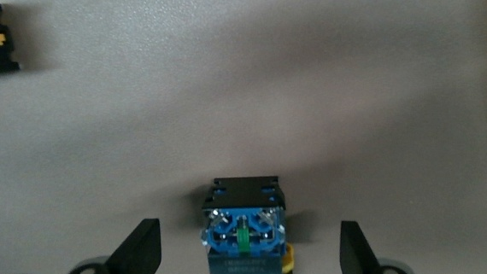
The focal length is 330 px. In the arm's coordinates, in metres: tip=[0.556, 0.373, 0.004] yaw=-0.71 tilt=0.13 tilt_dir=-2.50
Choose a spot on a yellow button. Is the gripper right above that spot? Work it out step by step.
Yellow button: at (245, 232)
Going straight down, the gripper lands at: (253, 230)
Error right in the picture ≈ -0.001 m
Error up in the picture ≈ 0.015 m
Picture right, in the arm's axes = (cos(yaw), sin(yaw)) = (cos(-0.71), sin(-0.71)) = (0.758, -0.652)
Picture up, in the arm's axes = (-sin(yaw), cos(yaw)) = (0.652, 0.758)
Move = error right · picture right + error up · picture up = -0.001 · (0.758, -0.652) + 0.015 · (0.652, 0.758) = (0.009, 0.012) m
Target = tip + move = (0.556, 0.373) + (0.009, 0.012) = (0.565, 0.385) m
Distance to move = √(0.009² + 0.012²) = 0.015 m
Lined up (within 0.02 m)? 0.015 < 0.02, so yes
